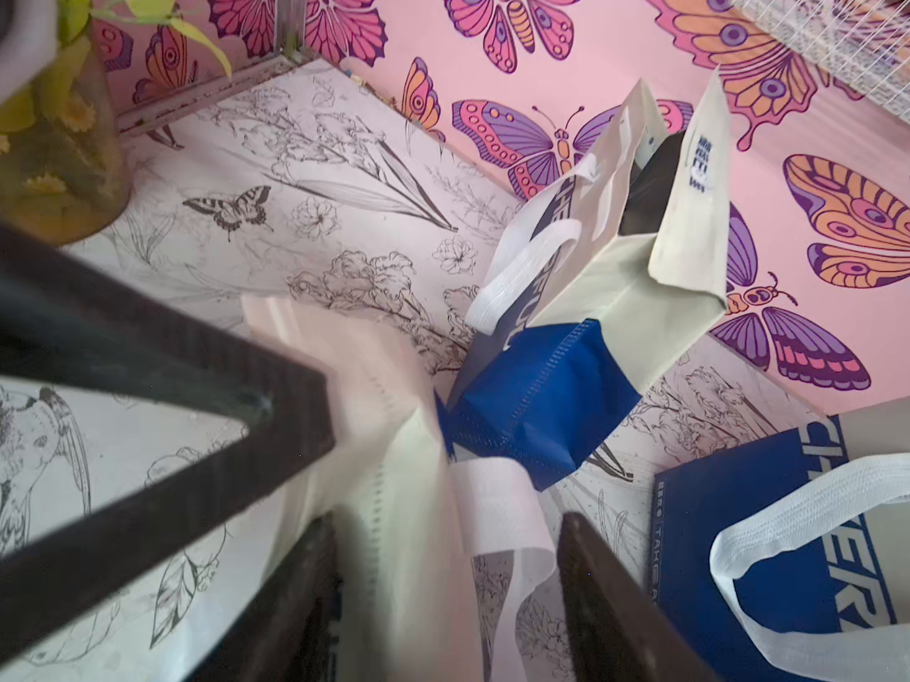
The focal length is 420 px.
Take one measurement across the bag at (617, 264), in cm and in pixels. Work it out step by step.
True size ≈ 30.3 cm
Opposite edges: (453, 441), (732, 143)
Apparent size = √((732 − 453)² + (441 − 143)²) = 408 px
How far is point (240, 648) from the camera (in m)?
0.061
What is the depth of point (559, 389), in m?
0.320
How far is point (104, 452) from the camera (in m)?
0.311
